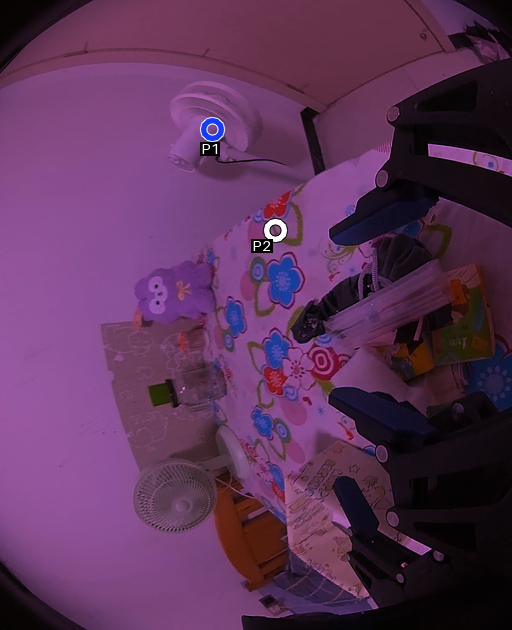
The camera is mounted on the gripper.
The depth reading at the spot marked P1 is 494 millimeters.
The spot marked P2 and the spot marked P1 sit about 435 millimeters from each other.
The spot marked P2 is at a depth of 342 millimeters.
